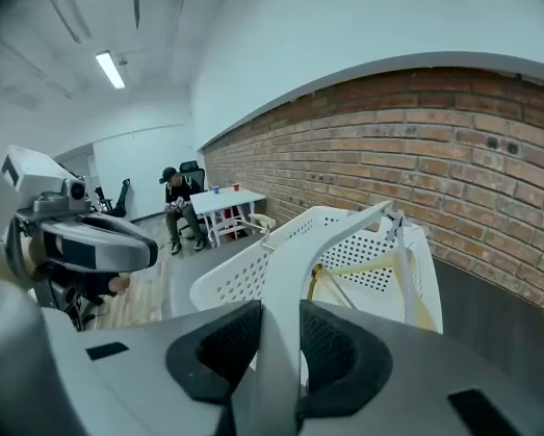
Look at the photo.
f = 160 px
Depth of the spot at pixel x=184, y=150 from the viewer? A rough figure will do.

Approx. 3.4 m.

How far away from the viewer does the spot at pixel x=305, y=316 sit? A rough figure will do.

Approx. 0.1 m.

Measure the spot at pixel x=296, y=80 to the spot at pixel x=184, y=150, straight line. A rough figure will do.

Approx. 3.7 m.

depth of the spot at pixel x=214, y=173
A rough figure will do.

Approx. 3.0 m.

